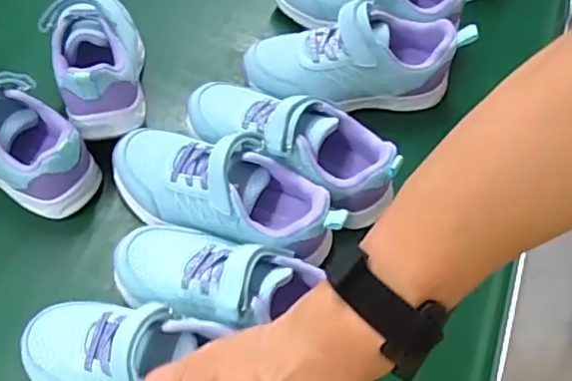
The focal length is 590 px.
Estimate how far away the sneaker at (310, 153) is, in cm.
48.2
